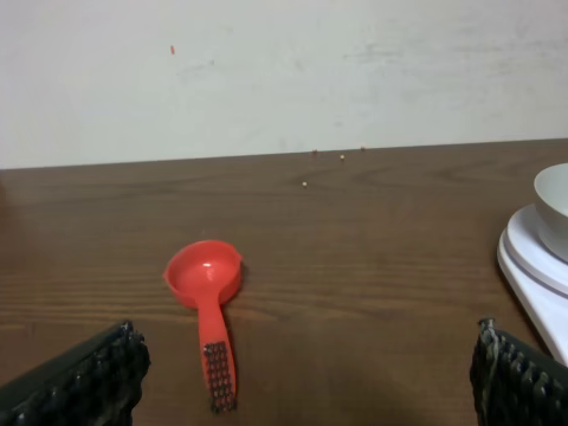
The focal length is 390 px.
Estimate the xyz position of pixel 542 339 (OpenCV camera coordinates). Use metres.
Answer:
(0.189, 0.092, 0.265)

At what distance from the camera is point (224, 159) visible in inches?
24.44

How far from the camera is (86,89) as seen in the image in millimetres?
592

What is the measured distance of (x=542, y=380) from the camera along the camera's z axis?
0.219ft

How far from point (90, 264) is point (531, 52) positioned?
24.41 inches

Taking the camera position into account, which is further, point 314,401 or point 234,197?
point 234,197

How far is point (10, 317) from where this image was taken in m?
0.357

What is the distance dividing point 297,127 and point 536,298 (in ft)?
1.352

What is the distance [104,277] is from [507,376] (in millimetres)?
387

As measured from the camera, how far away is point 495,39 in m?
0.505

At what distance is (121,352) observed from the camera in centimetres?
8.8

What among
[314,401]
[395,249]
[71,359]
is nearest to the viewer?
[71,359]

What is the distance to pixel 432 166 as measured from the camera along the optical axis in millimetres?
527

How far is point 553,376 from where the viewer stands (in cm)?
6.6

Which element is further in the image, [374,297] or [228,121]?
[228,121]

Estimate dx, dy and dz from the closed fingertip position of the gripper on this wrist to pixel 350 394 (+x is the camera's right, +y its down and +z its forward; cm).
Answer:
(3.9, 8.7, 15.8)

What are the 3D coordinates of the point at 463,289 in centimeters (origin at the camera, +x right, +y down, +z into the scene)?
(15.5, 6.6, 32.1)

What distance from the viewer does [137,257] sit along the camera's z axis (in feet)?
1.359

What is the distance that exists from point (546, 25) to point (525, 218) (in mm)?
330

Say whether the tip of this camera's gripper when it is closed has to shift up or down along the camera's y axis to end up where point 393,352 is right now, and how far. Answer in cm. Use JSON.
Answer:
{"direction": "down", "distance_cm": 6.8}

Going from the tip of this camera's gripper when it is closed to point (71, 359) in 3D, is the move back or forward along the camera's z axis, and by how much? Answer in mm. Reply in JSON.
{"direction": "back", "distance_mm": 21}

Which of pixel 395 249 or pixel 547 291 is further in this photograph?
pixel 395 249

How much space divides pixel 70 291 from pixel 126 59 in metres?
0.349

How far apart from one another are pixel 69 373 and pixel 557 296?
0.319 metres

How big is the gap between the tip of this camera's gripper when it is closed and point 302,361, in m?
0.199

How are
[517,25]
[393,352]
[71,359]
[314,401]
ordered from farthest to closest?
1. [517,25]
2. [393,352]
3. [314,401]
4. [71,359]

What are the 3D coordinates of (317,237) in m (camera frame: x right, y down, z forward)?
(0.037, 0.026, 0.411)
